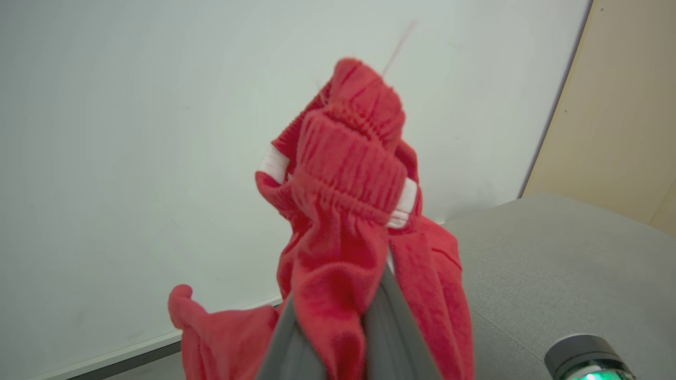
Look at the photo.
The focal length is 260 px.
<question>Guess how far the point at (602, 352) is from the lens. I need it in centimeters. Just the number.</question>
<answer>15.0</answer>
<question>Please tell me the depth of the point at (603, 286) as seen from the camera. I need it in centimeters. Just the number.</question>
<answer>49.6</answer>
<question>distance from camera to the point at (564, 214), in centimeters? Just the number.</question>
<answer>80.9</answer>
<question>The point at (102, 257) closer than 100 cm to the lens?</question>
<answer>Yes.</answer>
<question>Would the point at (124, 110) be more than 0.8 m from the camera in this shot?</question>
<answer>No.</answer>
